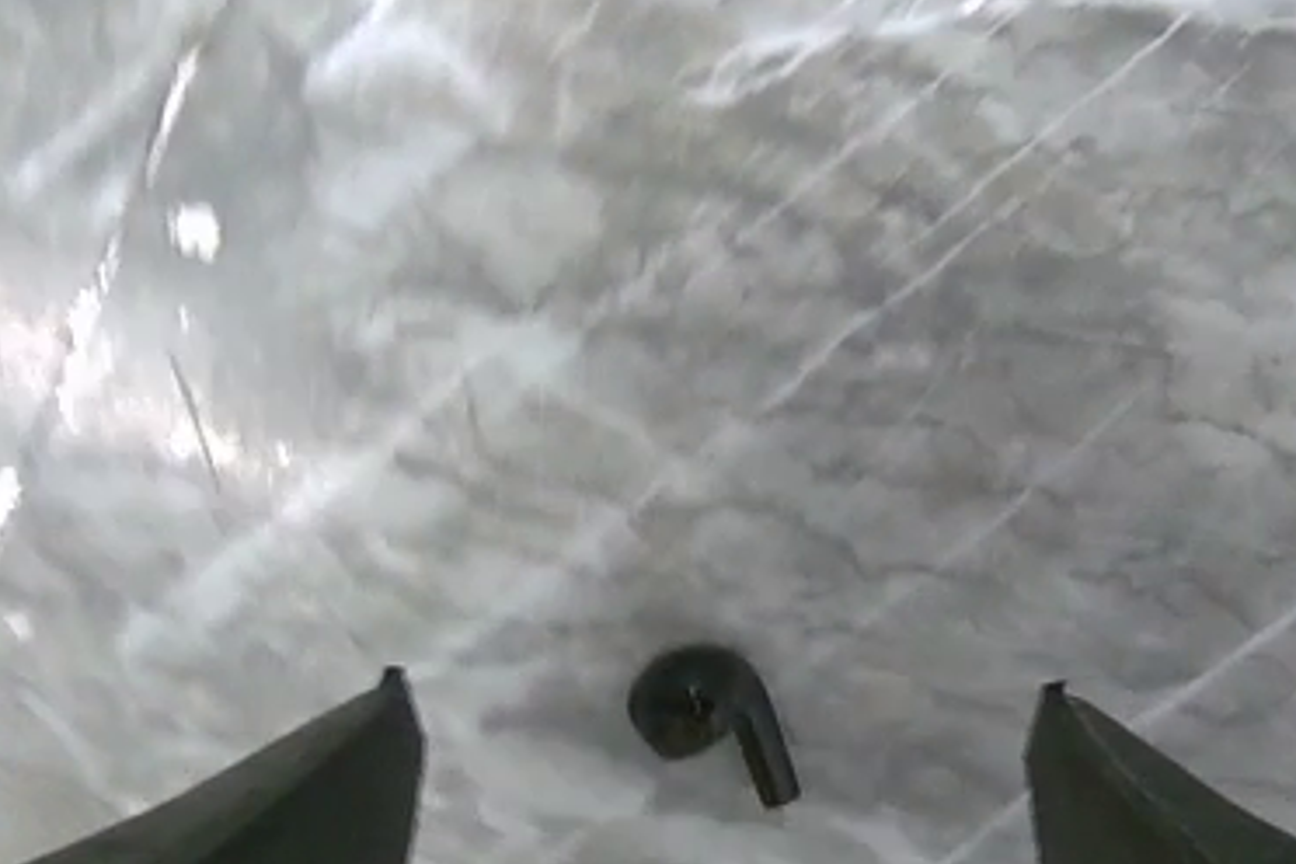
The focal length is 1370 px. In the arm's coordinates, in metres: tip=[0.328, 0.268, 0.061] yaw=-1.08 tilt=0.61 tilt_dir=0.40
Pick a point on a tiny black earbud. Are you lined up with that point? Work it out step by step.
Tiny black earbud: at (698, 695)
Spot straight below the gripper: (714, 594)
Error right in the picture ≈ -0.003 m
Error up in the picture ≈ -0.014 m
Picture right, in the arm's axes = (cos(yaw), sin(yaw)) = (cos(-1.08), sin(-1.08)) = (0.471, -0.882)
Picture up, in the arm's axes = (-sin(yaw), cos(yaw)) = (0.882, 0.471)
Move = error right · picture right + error up · picture up = -0.003 · (0.471, -0.882) + (-0.014) · (0.882, 0.471) = (-0.014, -0.004) m
New position = tip + move = (0.328, 0.268) + (-0.014, -0.004) = (0.314, 0.264) m
Length of the move = √((-0.014)² + (-0.004)²) = 0.015 m
Lined up (within 0.02 m)? 0.015 < 0.02, so yes
